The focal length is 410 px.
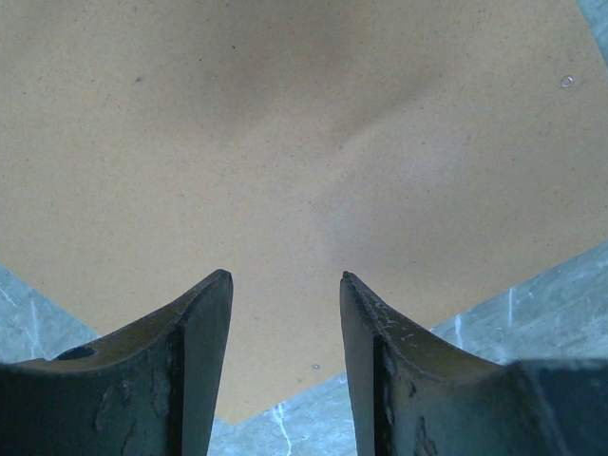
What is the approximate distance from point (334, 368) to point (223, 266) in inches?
4.19

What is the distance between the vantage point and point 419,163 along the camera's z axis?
196 mm

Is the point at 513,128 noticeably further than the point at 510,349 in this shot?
No

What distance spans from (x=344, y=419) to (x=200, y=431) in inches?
8.95

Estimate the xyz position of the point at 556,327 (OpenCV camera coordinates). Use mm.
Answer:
(151, 59, 244)

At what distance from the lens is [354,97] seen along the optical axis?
0.596 ft

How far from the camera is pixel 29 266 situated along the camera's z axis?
0.805 feet

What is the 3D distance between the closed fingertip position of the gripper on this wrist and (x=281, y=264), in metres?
0.084

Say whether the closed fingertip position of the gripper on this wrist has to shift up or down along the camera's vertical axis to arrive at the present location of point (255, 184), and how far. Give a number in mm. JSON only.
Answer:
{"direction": "up", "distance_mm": 40}

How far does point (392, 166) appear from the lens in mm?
198

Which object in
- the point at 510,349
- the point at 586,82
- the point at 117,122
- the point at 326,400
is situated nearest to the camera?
the point at 586,82

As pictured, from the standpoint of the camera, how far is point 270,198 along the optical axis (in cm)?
21.1

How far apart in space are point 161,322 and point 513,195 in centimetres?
17.7

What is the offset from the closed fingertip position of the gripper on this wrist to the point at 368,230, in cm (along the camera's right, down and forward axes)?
(4.1, -1.7, 6.8)

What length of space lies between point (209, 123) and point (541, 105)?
0.488 feet

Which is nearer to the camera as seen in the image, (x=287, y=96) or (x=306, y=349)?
(x=287, y=96)

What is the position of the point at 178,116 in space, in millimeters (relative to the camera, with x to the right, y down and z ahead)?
(-59, -52, 191)

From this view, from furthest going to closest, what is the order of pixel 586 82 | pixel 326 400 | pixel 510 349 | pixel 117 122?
1. pixel 326 400
2. pixel 510 349
3. pixel 117 122
4. pixel 586 82

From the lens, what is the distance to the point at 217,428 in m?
0.322

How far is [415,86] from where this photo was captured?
0.178 meters

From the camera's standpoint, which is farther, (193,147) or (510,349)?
(510,349)

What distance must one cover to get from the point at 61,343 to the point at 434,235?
0.844 feet

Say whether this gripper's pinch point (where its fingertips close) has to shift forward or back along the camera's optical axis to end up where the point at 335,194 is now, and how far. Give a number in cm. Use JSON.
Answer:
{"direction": "forward", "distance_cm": 5.8}

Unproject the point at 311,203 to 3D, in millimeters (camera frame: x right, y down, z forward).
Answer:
(4, -12, 211)

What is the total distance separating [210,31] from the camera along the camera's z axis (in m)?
0.171

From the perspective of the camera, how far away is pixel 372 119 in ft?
0.611

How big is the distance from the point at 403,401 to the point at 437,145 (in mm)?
152
